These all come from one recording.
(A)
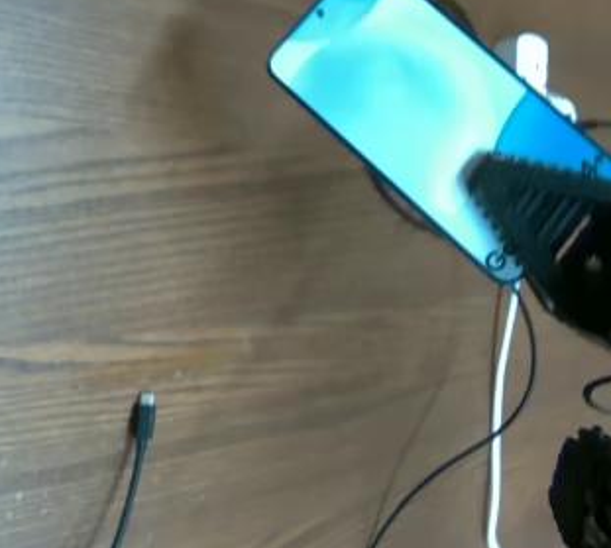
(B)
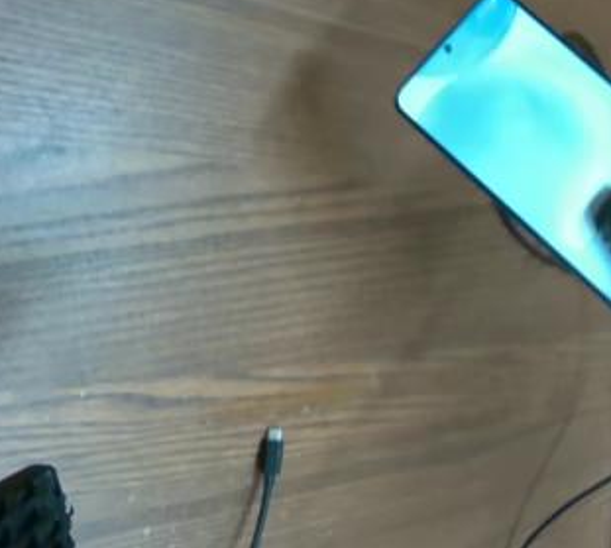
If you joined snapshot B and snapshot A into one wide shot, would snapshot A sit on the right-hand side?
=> yes
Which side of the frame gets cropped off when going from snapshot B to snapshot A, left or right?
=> left
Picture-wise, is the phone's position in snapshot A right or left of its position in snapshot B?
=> left
